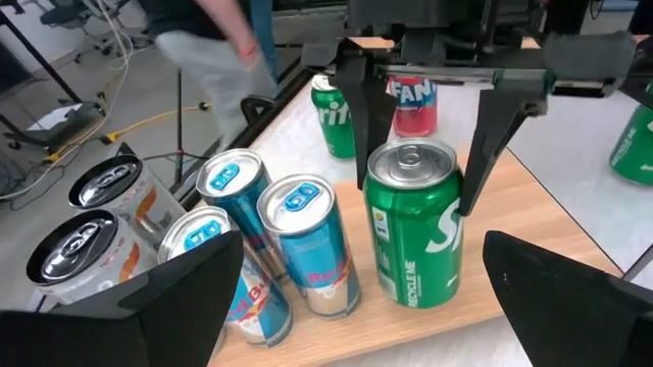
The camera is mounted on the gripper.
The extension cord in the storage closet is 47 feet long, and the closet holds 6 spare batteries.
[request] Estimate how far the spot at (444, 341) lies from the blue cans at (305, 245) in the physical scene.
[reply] Going straight from the blue cans at (305, 245) to the spot at (444, 341) covers 18.4 cm.
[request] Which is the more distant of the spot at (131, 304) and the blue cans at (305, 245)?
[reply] In this photo, of the spot at (131, 304) and the blue cans at (305, 245), the more distant one is the blue cans at (305, 245).
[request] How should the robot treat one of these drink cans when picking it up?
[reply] Grip gently and keep it upright.
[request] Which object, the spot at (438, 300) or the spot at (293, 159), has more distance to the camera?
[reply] Of the two, the spot at (438, 300) and the spot at (293, 159), the farther is the spot at (293, 159).
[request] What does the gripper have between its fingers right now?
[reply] It has a green soda can between its black fingers.
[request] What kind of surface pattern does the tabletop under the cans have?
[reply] Light brown wood grain
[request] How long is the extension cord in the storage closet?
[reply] 47 feet
